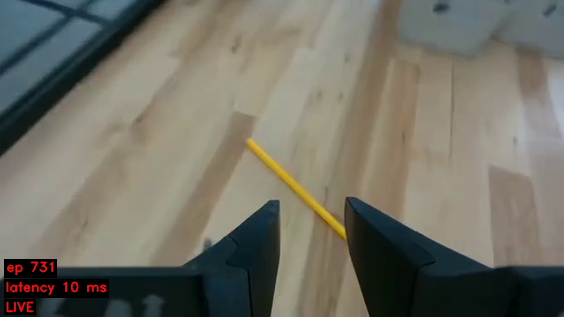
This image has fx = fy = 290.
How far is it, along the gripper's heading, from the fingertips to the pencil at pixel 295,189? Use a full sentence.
The approach depth from the fingertips to the pencil at pixel 295,189 is about 16.6 cm.

